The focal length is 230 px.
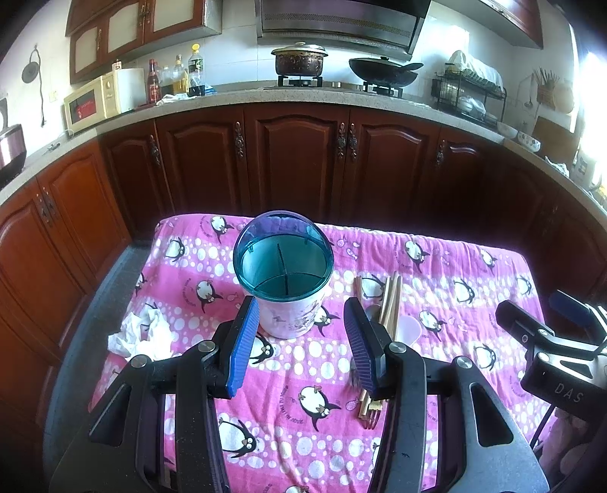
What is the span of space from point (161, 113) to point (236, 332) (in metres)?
1.014

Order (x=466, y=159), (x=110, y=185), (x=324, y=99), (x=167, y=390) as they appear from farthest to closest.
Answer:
(x=110, y=185) → (x=466, y=159) → (x=324, y=99) → (x=167, y=390)

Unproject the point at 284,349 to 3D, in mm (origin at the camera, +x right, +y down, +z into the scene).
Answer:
(-22, 142, 308)

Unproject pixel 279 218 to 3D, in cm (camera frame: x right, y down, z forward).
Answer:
(-2.8, -4.0, 31.1)

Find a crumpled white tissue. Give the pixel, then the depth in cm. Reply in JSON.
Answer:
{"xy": [142, 336], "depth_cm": 28.2}

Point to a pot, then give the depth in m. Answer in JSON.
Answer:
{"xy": [300, 59], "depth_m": 0.741}

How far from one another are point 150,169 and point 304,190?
2.388 ft

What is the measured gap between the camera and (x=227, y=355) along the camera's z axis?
0.076 meters

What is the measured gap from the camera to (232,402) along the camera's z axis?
0.240m

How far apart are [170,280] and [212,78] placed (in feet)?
4.328

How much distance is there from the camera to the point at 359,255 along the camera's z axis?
417 millimetres

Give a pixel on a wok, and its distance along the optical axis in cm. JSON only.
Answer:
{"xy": [383, 72], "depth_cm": 75.8}

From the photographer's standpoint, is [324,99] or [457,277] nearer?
[457,277]

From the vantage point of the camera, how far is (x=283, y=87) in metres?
0.781

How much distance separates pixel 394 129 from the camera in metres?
0.785

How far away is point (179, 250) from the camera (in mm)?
412

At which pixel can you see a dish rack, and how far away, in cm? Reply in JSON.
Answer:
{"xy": [469, 93], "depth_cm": 85.0}

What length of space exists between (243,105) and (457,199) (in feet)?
3.485

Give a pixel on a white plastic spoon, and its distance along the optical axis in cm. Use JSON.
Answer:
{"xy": [408, 330], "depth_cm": 32.2}

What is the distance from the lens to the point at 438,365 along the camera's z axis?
2.70 inches

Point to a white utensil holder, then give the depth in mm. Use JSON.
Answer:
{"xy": [288, 303], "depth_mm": 245}

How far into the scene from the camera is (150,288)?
1.191 ft

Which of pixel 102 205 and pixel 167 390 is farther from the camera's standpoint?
pixel 102 205
